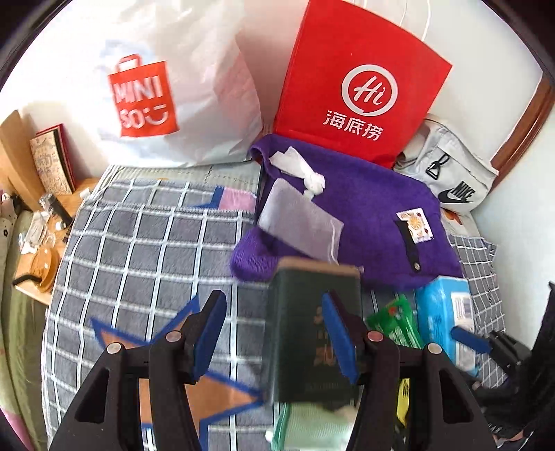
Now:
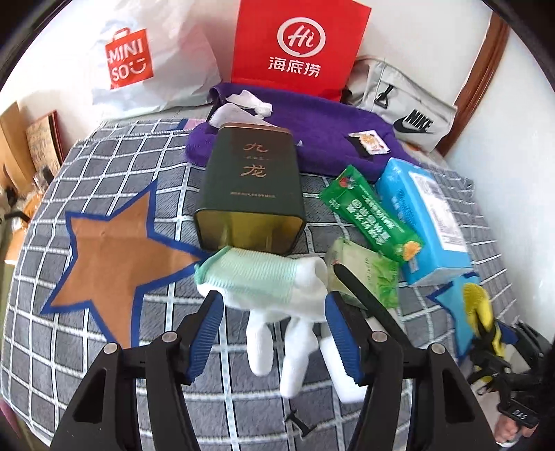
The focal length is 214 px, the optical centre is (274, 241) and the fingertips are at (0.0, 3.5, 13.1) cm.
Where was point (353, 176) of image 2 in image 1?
[402, 307]
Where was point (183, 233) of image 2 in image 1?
[239, 373]
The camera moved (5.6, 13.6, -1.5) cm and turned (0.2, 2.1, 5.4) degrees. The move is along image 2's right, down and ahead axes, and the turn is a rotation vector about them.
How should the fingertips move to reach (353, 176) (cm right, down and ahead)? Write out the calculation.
Same point in image 1: (402, 307)
Lens distortion: too large to triangulate
Estimated depth ~ 22.2 cm
Right of the camera ~ 9.0 cm
Down from the camera ~ -7.3 cm
From the fingertips = (right, down, depth) - fingertips = (9.0, -7.3, 22.2) - (0.0, 3.5, 13.1) = (9.0, -10.8, 9.1) cm
If I closed now, would that point be between the fingertips? no
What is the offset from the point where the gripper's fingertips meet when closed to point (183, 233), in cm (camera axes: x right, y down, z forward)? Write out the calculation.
Same point in image 1: (239, 373)
Lens distortion: too large to triangulate
Estimated depth ~ 18.5 cm
Right of the camera ~ -8.4 cm
Down from the camera ~ -0.7 cm
From the fingertips = (right, down, depth) - fingertips = (-8.4, -0.7, 18.5) - (0.0, 3.5, 13.1) = (-8.4, -4.2, 5.4) cm
If I closed now, would that point be between the fingertips? no
